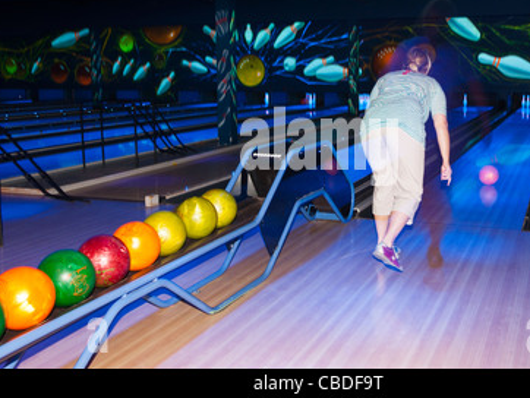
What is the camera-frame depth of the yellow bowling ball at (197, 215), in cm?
278.5
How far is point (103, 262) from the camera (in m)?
2.19
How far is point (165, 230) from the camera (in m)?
2.58
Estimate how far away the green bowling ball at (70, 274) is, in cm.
200.8
